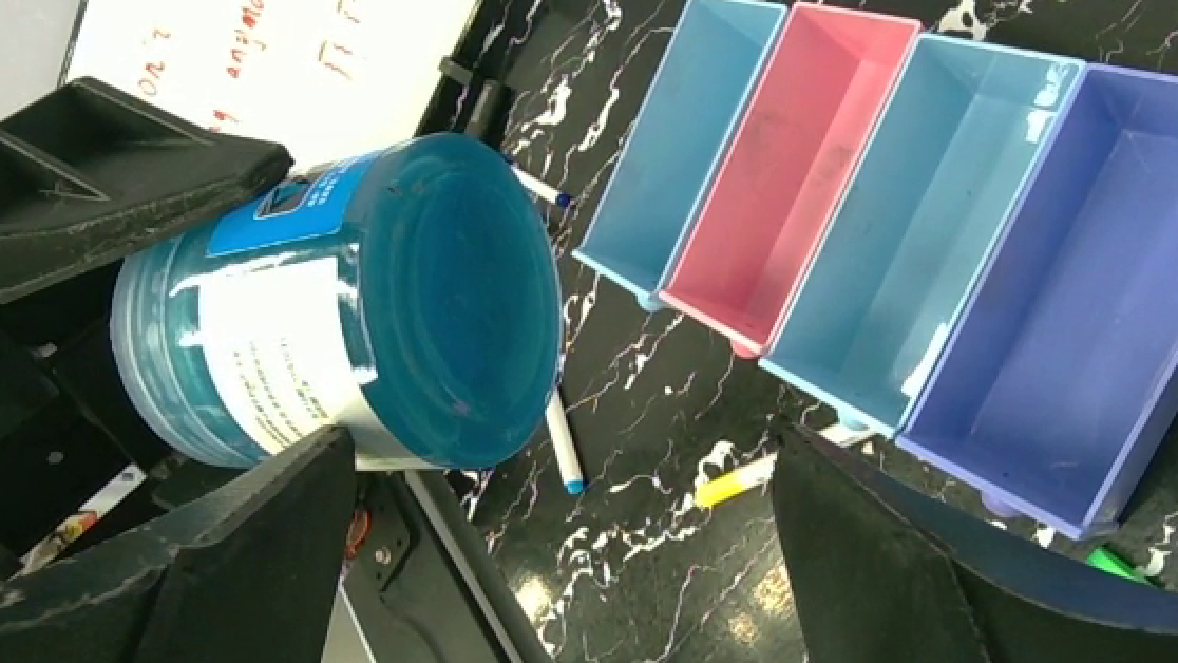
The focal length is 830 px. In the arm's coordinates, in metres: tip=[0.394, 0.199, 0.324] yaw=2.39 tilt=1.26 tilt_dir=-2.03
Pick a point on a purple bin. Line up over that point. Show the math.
Purple bin: at (1105, 296)
Spot straight below the gripper: (1036, 510)
Gap right in the image ≈ 0.043 m
Gap up in the image ≈ 0.089 m
Image right, in the arm's axes = (cos(yaw), sin(yaw)) = (cos(2.39), sin(2.39)) = (-0.731, 0.683)
Image up, in the arm's axes = (-sin(yaw), cos(yaw)) = (-0.683, -0.731)
Move = gap right × image right + gap up × image up = 0.043 × (-0.731, 0.683) + 0.089 × (-0.683, -0.731) = (-0.092, -0.036) m
Goal = tip + move = (0.394, 0.199) + (-0.092, -0.036) = (0.302, 0.163) m
Distance to move = √((-0.092)² + (-0.036)²) = 0.099 m
Lined up to begin with (within 0.02 m)? 0.099 ≥ 0.02, so no
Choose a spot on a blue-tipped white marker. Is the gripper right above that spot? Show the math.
Blue-tipped white marker: at (560, 433)
Spot straight below the gripper: (1036, 510)
Gap right in the image ≈ -0.293 m
Gap up in the image ≈ 0.068 m
Image right, in the arm's axes = (cos(yaw), sin(yaw)) = (cos(2.39), sin(2.39)) = (-0.731, 0.683)
Image up, in the arm's axes = (-sin(yaw), cos(yaw)) = (-0.683, -0.731)
Move = gap right × image right + gap up × image up = -0.293 × (-0.731, 0.683) + 0.068 × (-0.683, -0.731) = (0.168, -0.250) m
Goal = tip + move = (0.394, 0.199) + (0.168, -0.250) = (0.562, -0.051) m
Distance to move = √(0.168² + (-0.250)²) = 0.301 m
Lined up (within 0.02 m)? 0.301 ≥ 0.02, so no
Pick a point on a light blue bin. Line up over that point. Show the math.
Light blue bin: at (725, 36)
Spot straight below the gripper: (1036, 510)
Gap right in the image ≈ -0.108 m
Gap up in the image ≈ 0.270 m
Image right, in the arm's axes = (cos(yaw), sin(yaw)) = (cos(2.39), sin(2.39)) = (-0.731, 0.683)
Image up, in the arm's axes = (-sin(yaw), cos(yaw)) = (-0.683, -0.731)
Move = gap right × image right + gap up × image up = -0.108 × (-0.731, 0.683) + 0.270 × (-0.683, -0.731) = (-0.105, -0.271) m
Goal = tip + move = (0.394, 0.199) + (-0.105, -0.271) = (0.289, -0.072) m
Distance to move = √((-0.105)² + (-0.271)²) = 0.291 m
Lined up to begin with (within 0.02 m)? 0.291 ≥ 0.02, so no
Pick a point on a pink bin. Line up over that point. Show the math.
Pink bin: at (839, 60)
Spot straight below the gripper: (1036, 510)
Gap right in the image ≈ -0.053 m
Gap up in the image ≈ 0.240 m
Image right, in the arm's axes = (cos(yaw), sin(yaw)) = (cos(2.39), sin(2.39)) = (-0.731, 0.683)
Image up, in the arm's axes = (-sin(yaw), cos(yaw)) = (-0.683, -0.731)
Move = gap right × image right + gap up × image up = -0.053 × (-0.731, 0.683) + 0.240 × (-0.683, -0.731) = (-0.125, -0.212) m
Goal = tip + move = (0.394, 0.199) + (-0.125, -0.212) = (0.269, -0.013) m
Distance to move = √((-0.125)² + (-0.212)²) = 0.246 m
Lined up to begin with (within 0.02 m)? 0.246 ≥ 0.02, so no
